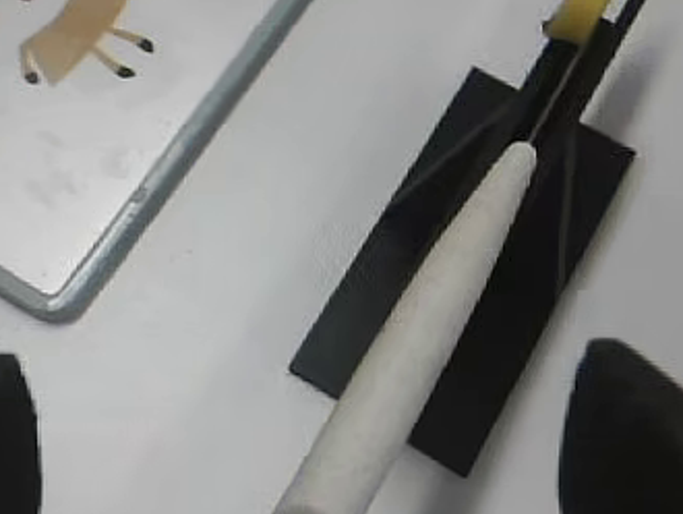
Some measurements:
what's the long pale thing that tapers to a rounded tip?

a white tapered rod

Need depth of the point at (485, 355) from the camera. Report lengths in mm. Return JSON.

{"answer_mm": 396}

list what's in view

A white tapered rod, a black rectangular piece, a yellow and black part, a grey-rimmed white panel with a tan figure, and two dark gripper fingers.

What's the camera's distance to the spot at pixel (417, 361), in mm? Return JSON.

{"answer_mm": 250}

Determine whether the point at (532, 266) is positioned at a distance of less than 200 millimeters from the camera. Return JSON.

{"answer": false}

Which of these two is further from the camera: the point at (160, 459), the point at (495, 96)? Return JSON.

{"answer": "point at (495, 96)"}

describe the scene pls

A white tapered rod lies across a flat black rectangular piece on a white surface, with a yellow and black part cut off at the top right. At the upper left is a white panel with a grey rim and part of a tan, four-legged-looking figure with black feet. Dark gripper fingers show at the lower left and right edges.

